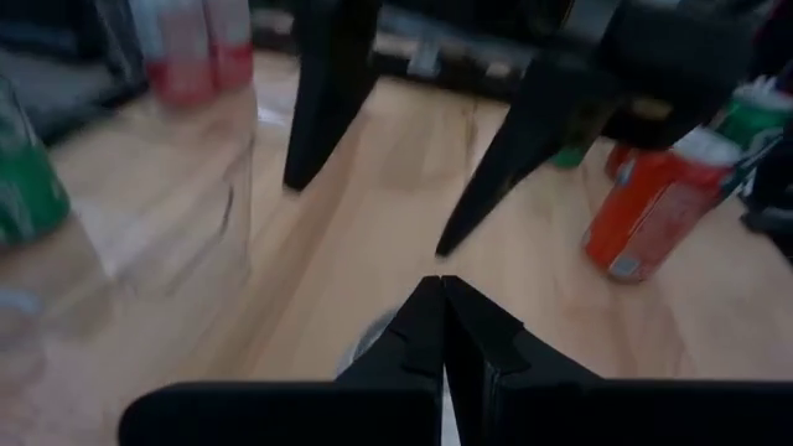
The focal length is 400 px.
Looking at the picture, what's the actual width of the red soda can at (664,193)?
=> 2.7 inches
How much distance separates the camera from the green can at (34,198)?
=> 10.8 inches
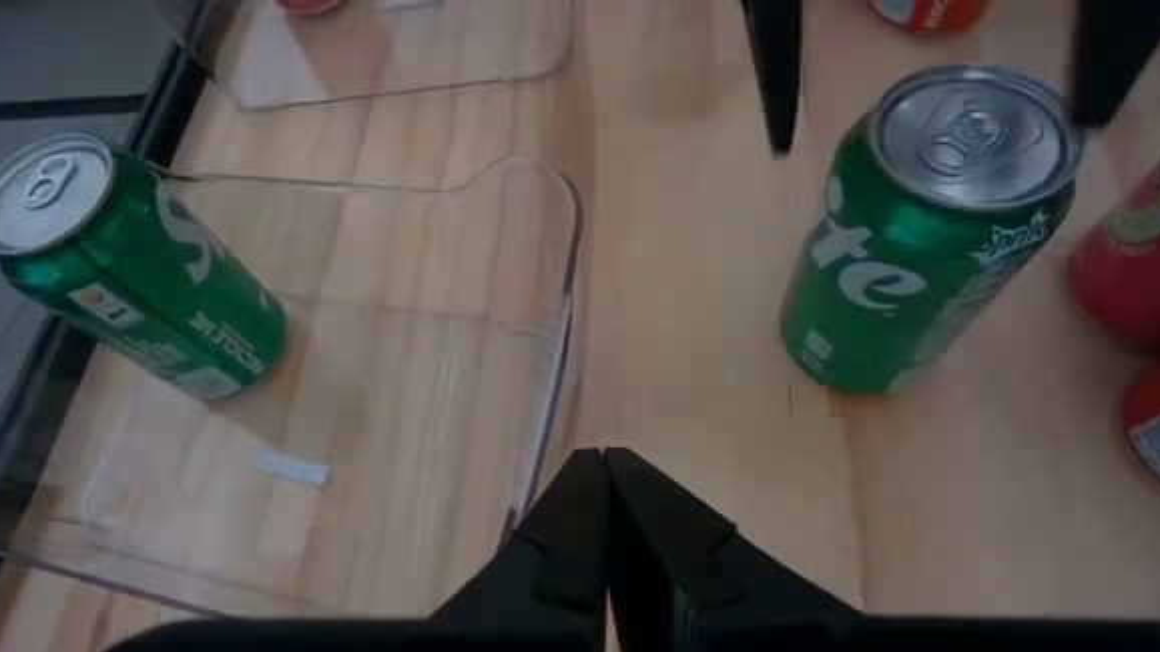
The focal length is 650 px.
Looking at the picture, what's the actual width of the green can at (956,161)?
=> 2.6 inches
How much distance separates the camera from the green can at (956,161)?
=> 7.1 inches
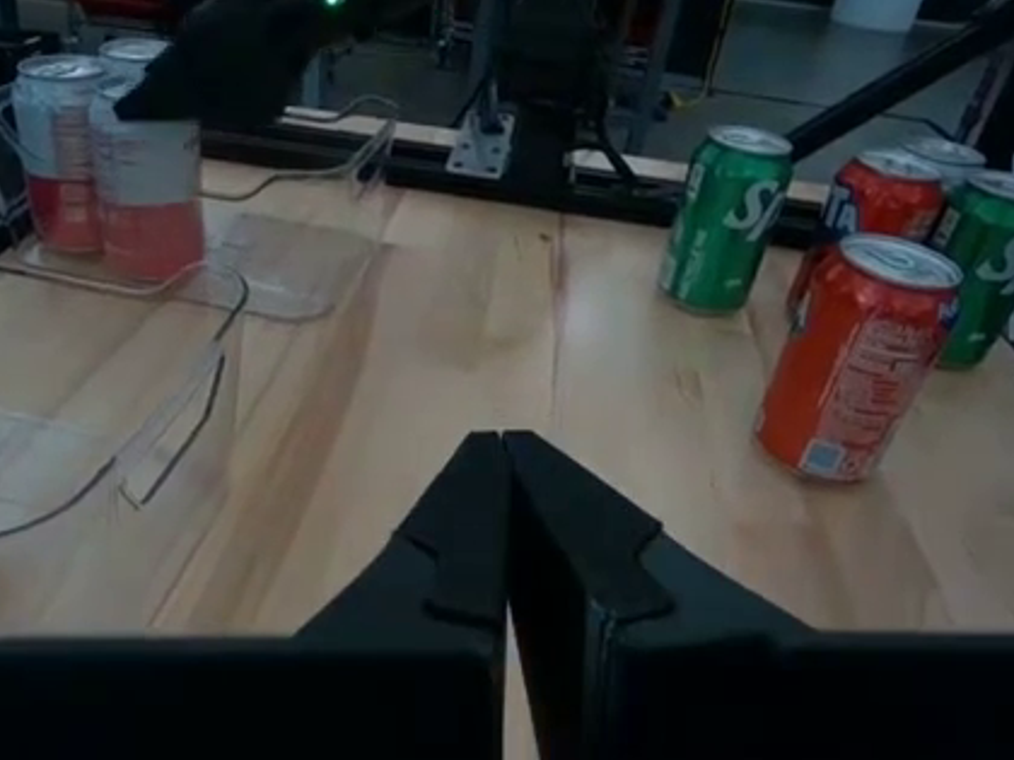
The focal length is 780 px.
How much distance separates the camera from the red soda can at (59,78)?
=> 19.4 inches
